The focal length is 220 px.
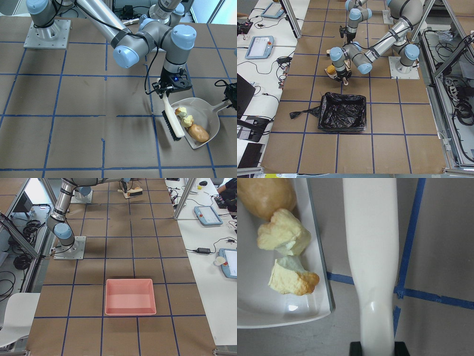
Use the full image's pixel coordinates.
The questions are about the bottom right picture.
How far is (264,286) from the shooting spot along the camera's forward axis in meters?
0.280

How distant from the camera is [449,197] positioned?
0.912 ft

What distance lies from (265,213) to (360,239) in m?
0.141

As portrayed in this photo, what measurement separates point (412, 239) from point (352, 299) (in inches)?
4.15

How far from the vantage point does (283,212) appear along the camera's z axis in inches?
9.77

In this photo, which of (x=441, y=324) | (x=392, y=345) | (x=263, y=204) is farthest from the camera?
(x=441, y=324)

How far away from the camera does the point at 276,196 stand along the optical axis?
9.61 inches

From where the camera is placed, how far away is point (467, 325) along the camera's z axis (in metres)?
0.266

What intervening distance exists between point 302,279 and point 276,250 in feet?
0.200

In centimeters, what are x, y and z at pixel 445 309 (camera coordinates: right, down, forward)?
(11.2, 5.2, 26.9)

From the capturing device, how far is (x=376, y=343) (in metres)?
0.145

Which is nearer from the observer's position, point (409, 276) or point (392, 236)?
point (392, 236)

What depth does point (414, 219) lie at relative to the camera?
10.94 inches

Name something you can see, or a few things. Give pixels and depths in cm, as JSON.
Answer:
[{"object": "brush", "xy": [370, 248], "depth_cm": 16.1}]

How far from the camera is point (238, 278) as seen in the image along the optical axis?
0.927ft

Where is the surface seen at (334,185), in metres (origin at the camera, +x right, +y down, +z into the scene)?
(-0.026, -0.102, 0.283)

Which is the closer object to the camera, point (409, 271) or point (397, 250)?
point (397, 250)

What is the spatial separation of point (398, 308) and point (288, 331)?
0.461 feet
